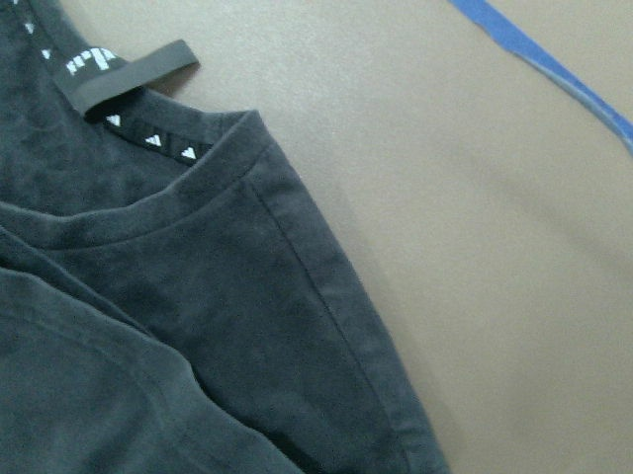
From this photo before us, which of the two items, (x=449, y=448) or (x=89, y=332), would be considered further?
(x=89, y=332)

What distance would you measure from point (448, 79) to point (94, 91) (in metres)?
0.15

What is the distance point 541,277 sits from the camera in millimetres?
159

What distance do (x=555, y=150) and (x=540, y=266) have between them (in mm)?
43

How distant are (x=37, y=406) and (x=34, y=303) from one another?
0.04 m

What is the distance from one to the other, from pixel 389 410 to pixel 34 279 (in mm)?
148

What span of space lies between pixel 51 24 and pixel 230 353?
170mm

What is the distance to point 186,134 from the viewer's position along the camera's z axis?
188 mm

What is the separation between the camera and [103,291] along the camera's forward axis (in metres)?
0.18

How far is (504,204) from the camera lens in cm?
16.5

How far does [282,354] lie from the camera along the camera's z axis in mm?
170

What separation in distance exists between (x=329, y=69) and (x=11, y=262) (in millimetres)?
153

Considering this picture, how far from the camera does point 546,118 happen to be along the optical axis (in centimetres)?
16.7

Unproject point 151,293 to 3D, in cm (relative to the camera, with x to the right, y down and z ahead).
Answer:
(-6.6, 2.3, 18.1)

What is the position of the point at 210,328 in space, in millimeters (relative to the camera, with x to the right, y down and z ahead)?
(-41, 36, 176)

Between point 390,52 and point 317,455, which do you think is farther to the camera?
point 390,52

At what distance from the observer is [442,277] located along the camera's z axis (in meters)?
0.17

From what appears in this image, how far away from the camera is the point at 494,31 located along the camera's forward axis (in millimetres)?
176

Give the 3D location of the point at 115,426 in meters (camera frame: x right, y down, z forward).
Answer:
(-0.078, 0.073, 0.175)

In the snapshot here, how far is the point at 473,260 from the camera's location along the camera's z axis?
0.537 feet

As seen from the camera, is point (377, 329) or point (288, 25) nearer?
point (377, 329)
